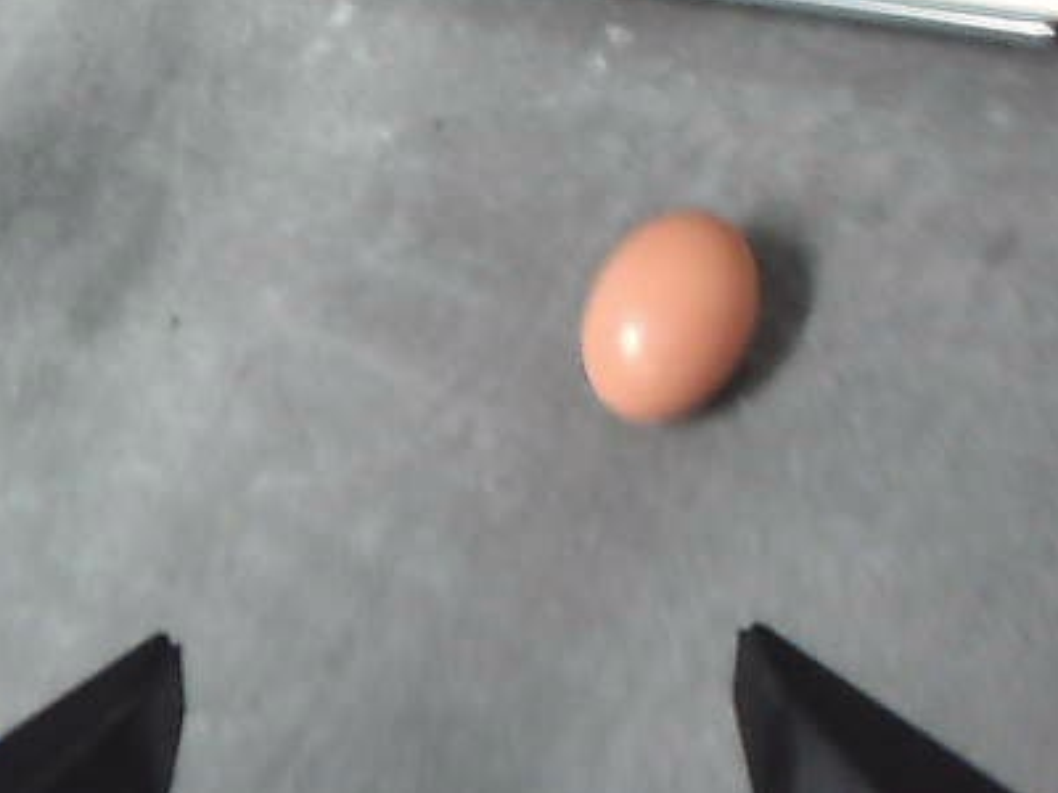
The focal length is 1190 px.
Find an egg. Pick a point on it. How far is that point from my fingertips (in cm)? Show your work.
Where the fingertips would meet: pixel (467, 668), depth: about 12.3 cm
Egg: pixel (673, 313), depth: about 30.5 cm
Ahead = object depth - fingertip depth = 30.5 - 12.3 = 18.2 cm
Right of the fingertips: about 5.4 cm
Down from the fingertips: about -4.7 cm
Straight-line distance = sqrt(ahead^2 + right^2 + down^2) = sqrt(18.2^2 + 5.4^2 + (-4.7)^2) = 19.6 cm
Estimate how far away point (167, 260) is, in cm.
46.1
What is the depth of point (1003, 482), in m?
0.287
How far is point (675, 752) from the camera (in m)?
0.299
